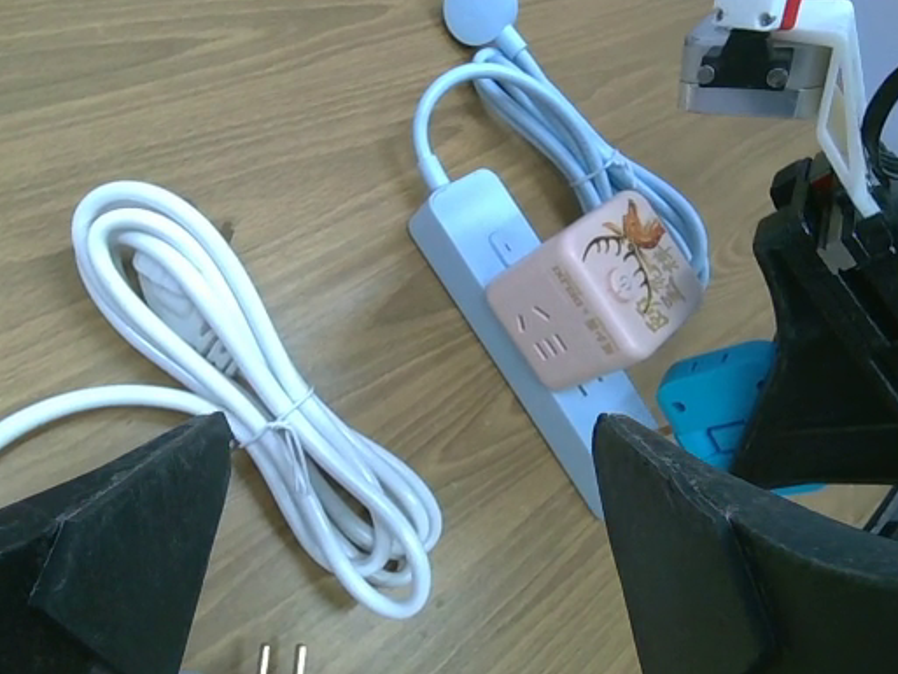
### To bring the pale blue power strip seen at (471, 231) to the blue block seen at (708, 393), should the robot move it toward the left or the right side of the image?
right

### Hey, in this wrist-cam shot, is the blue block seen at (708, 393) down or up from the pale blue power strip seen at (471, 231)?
down

